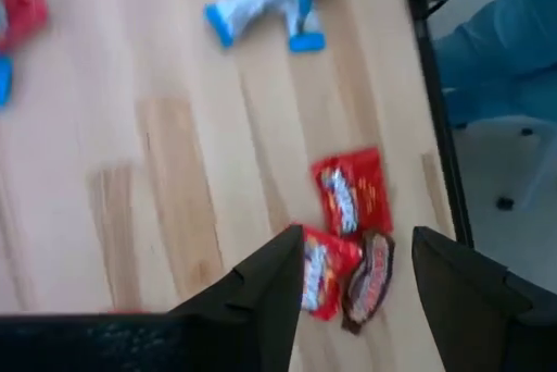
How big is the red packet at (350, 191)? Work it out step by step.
Real size: about 7.7 cm
Edges: (344, 154), (359, 236)
Size in pixels = sqrt((359 - 344)^2 + (236 - 154)^2) = 83 px
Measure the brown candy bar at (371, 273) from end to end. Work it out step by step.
Real size: about 9.0 cm
Edges: (352, 332), (384, 235)
Size in pixels = sqrt((384 - 352)^2 + (332 - 235)^2) = 102 px
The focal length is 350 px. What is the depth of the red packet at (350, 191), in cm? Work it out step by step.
Distance from the camera = focal length * real size / size in pixels = 350 * 7.7 / 83 = 32.5 cm
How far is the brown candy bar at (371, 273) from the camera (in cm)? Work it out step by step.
Distance from the camera = focal length * real size / size in pixels = 350 * 9.0 / 102 = 30.9 cm
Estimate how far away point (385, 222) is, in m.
0.342
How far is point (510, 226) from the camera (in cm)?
142.6
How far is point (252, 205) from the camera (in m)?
0.306
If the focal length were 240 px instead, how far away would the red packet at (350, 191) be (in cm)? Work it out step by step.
Distance from the camera = focal length * real size / size in pixels = 240 * 7.7 / 83 = 22.3 cm
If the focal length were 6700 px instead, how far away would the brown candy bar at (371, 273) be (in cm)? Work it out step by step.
Distance from the camera = focal length * real size / size in pixels = 6700 * 9.0 / 102 = 591.2 cm
